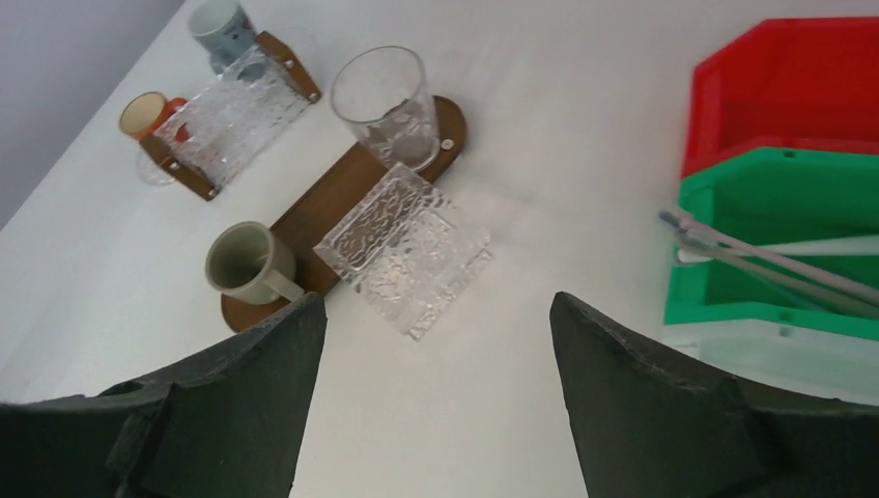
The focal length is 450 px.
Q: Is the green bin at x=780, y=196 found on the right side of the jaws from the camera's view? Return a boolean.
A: True
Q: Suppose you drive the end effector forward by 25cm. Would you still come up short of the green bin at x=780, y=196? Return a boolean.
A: False
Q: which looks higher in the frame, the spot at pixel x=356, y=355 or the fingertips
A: The fingertips
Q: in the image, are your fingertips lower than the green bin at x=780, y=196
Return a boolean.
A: True
